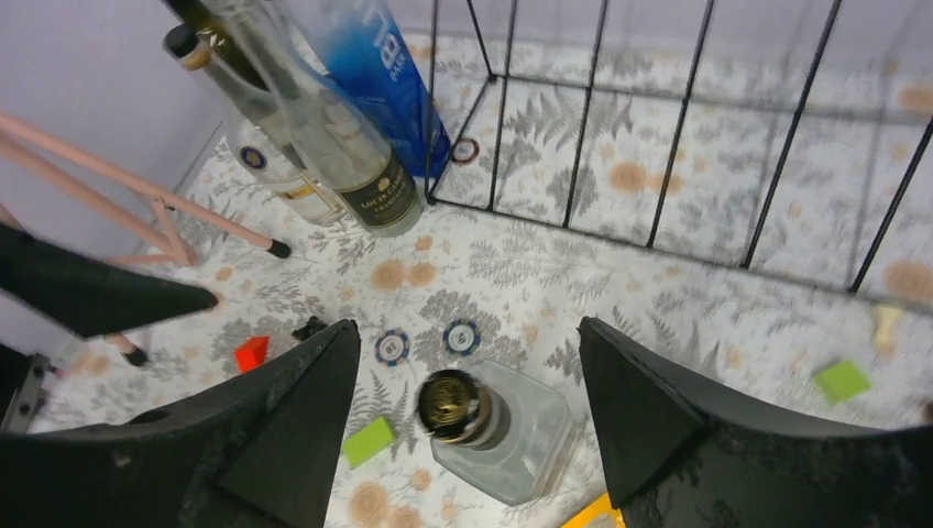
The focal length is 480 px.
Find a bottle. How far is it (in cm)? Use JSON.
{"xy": [341, 147], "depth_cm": 43.1}
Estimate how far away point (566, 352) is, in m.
0.461
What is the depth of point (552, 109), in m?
0.585
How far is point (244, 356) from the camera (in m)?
0.530
